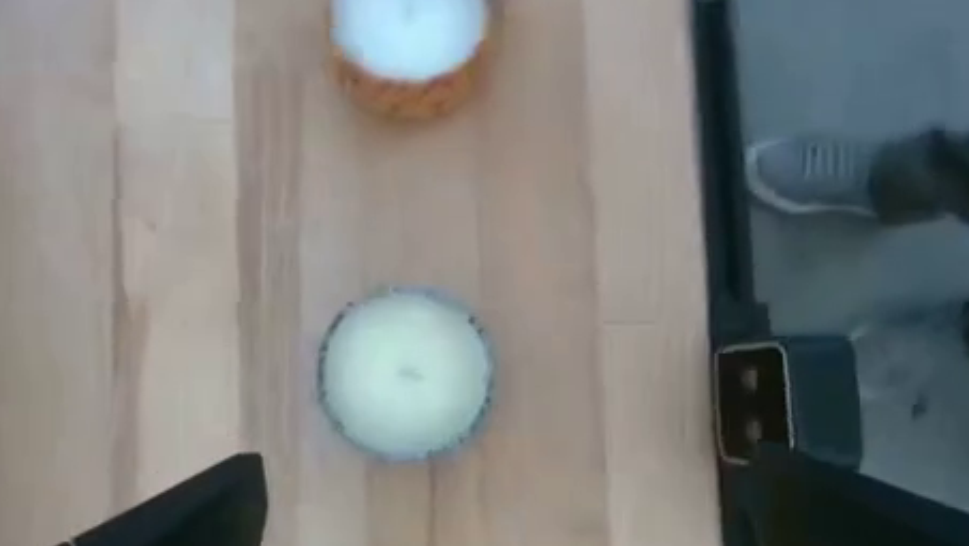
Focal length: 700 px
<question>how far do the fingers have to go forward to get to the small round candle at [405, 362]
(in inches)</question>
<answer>5 inches</answer>
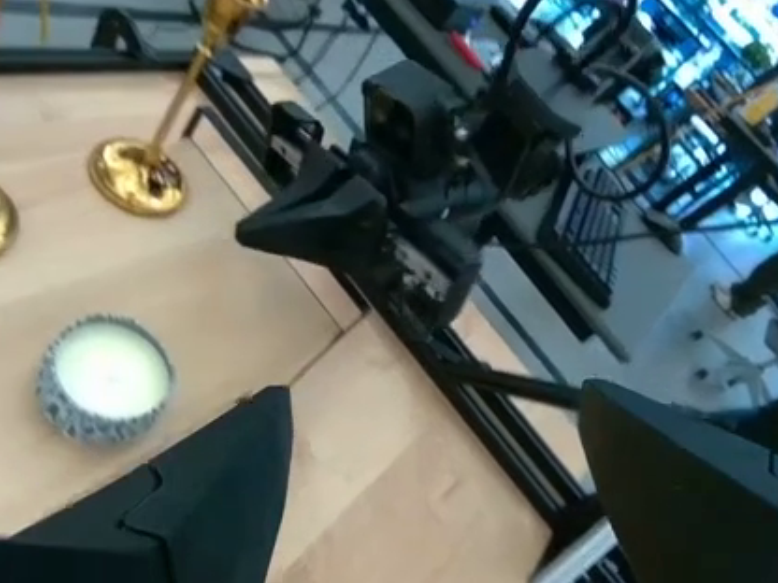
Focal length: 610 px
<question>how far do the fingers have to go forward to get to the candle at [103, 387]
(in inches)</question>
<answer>6 inches</answer>
